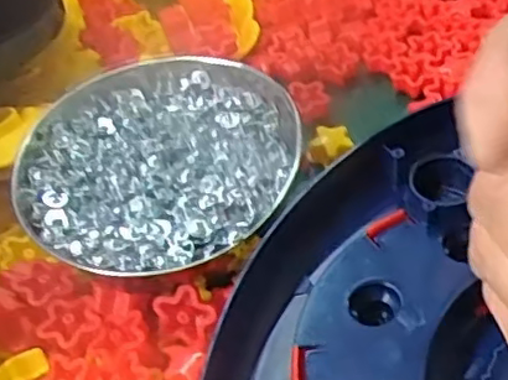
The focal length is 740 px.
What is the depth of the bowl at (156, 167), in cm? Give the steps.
Edges: (12, 169), (298, 169)
Real size ≈ 13.5 cm
Apparent size = 298 - 12 = 286 px
Distance from the camera = focal length * real size / apparent size = 740 * 13.5 / 286 = 34.9 cm
